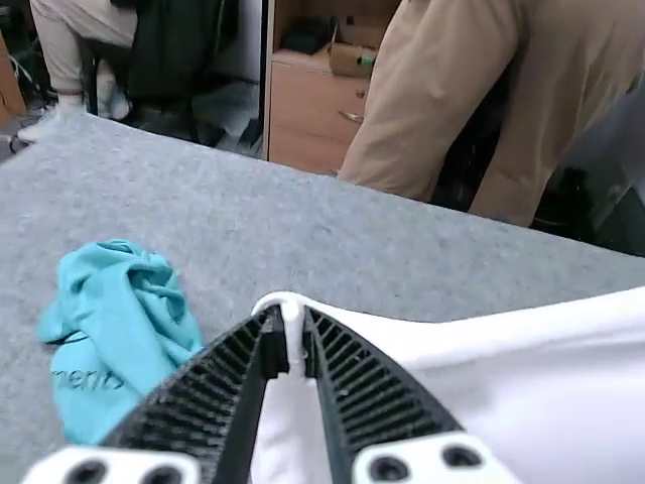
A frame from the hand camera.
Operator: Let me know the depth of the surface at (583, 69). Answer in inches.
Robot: About 26.7 inches.
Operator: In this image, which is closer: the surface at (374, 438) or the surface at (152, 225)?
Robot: The surface at (374, 438).
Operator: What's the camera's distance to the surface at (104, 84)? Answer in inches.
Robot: About 61.7 inches.
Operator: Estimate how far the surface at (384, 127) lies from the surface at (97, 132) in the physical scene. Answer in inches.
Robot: About 17.1 inches.
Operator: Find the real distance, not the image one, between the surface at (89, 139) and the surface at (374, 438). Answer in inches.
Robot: About 26.5 inches.
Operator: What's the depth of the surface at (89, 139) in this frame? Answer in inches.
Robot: About 25.5 inches.
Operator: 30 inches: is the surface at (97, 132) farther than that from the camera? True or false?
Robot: False.
